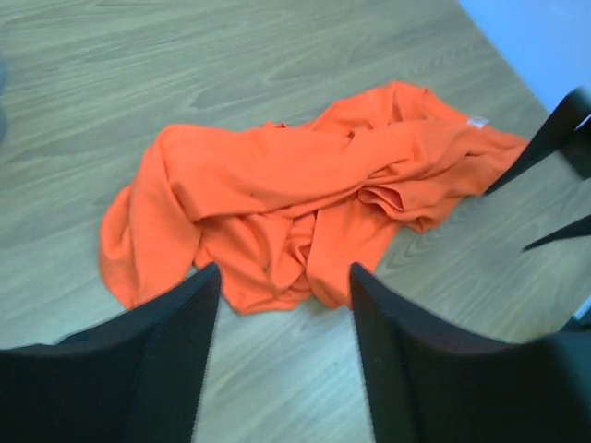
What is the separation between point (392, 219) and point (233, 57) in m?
0.289

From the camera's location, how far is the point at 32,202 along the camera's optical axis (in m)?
0.335

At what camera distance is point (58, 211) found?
33.8 cm

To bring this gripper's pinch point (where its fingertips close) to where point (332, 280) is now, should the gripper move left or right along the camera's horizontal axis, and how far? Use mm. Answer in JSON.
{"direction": "right", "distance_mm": 39}

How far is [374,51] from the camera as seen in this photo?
54.6cm

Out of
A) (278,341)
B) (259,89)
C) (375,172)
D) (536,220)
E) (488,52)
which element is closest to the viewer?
(278,341)

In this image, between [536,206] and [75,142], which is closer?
[75,142]

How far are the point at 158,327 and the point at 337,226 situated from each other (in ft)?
1.029

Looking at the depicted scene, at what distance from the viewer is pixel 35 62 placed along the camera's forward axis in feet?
1.259

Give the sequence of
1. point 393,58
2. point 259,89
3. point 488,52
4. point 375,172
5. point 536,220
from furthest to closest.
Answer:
point 488,52
point 393,58
point 536,220
point 259,89
point 375,172

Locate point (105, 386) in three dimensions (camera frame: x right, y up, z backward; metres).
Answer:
(-0.044, -0.037, -0.082)

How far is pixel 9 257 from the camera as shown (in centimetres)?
31.4

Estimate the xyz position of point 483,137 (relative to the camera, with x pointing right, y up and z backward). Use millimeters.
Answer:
(261, 125, -506)

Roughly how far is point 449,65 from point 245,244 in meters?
0.470

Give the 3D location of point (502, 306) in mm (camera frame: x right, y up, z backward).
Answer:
(255, -100, -447)

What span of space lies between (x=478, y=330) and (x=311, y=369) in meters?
0.301

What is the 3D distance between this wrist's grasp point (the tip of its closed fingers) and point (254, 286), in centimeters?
20.7

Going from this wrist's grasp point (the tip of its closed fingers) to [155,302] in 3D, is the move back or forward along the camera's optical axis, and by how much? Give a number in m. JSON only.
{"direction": "back", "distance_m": 0.036}

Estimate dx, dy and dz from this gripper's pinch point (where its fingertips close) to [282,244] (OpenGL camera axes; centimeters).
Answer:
(-1.0, -0.1, -20.2)

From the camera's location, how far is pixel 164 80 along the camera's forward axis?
0.422m

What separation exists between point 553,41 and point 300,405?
69.5cm

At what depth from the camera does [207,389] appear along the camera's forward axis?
1.058ft

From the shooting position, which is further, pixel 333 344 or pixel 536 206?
pixel 536 206

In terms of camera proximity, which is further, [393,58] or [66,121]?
[393,58]

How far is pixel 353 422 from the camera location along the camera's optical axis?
0.348m

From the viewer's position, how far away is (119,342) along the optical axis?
0.272 feet

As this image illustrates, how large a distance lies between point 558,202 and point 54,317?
2.169 feet
